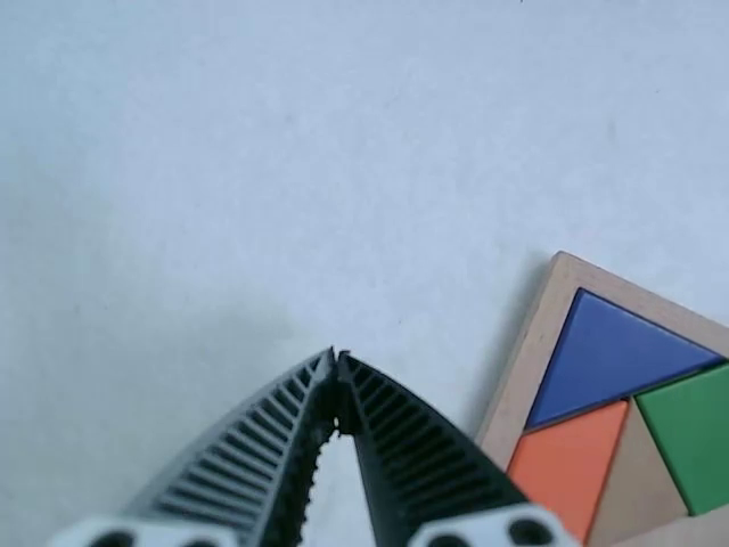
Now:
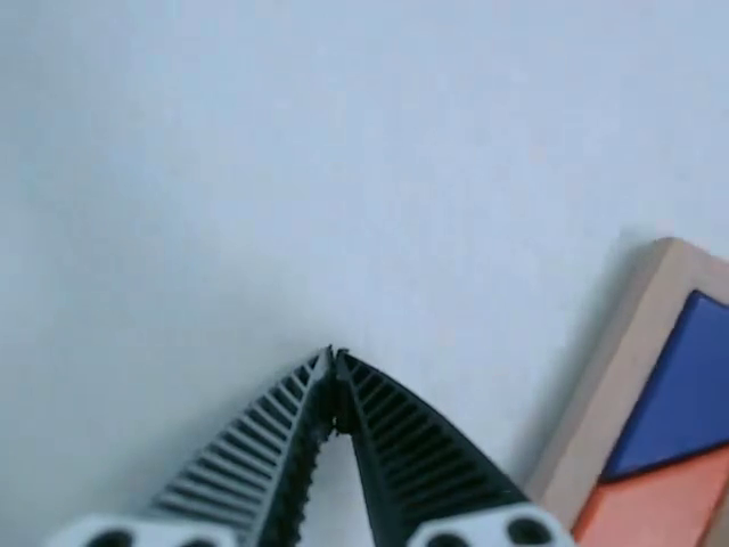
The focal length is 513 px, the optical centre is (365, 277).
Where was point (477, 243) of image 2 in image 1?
[423, 265]
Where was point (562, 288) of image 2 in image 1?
[486, 294]
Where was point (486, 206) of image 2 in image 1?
[428, 240]
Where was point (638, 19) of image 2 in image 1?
[525, 111]
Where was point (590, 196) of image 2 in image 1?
[502, 229]
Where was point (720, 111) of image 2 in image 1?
[590, 167]
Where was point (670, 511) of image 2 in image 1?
[582, 451]
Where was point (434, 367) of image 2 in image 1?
[396, 356]
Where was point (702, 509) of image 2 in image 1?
[606, 449]
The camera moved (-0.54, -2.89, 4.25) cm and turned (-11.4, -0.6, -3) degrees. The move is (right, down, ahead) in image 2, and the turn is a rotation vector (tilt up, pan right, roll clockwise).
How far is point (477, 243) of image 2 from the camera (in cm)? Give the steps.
Same point in image 1: (423, 265)
Lens distortion: small
With the camera's turn undone = (423, 265) rotated by (11.4, 0.6, 3) degrees = (433, 164)
Shift in y = 164 - 243 = -79 px
Pixels from centre = 164 - 277 = -113 px
Depth = (focal length * move down - pixels from centre * move ahead) / shift = (513 * (-2.89) - (-113) * 4.25) / (-79) = (-1482.57 - (-480.25)) / (-79) = -1002.32 / (-79) = 12.7 cm
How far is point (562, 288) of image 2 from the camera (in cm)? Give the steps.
Same point in image 1: (486, 294)
Lens distortion: small
With the camera's turn undone = (486, 294) rotated by (11.4, 0.6, 3) degrees = (495, 198)
Shift in y = 198 - 288 = -90 px
Pixels from centre = 198 - 277 = -79 px
Depth = (focal length * move down - pixels from centre * move ahead) / shift = (513 * (-2.89) - (-79) * 4.25) / (-90) = (-1482.57 - (-335.75)) / (-90) = -1146.82 / (-90) = 12.7 cm
